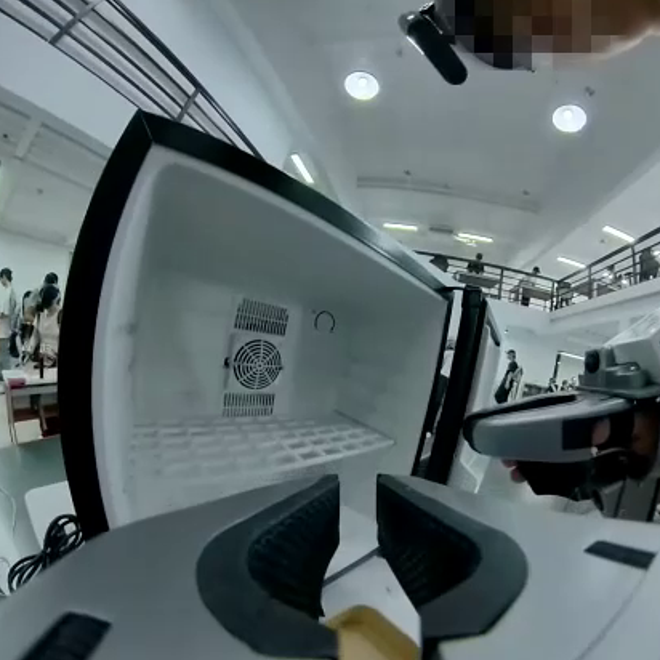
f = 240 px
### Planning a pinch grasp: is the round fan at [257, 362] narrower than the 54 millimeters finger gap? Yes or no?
No

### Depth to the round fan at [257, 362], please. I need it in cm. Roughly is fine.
Maybe 36 centimeters.

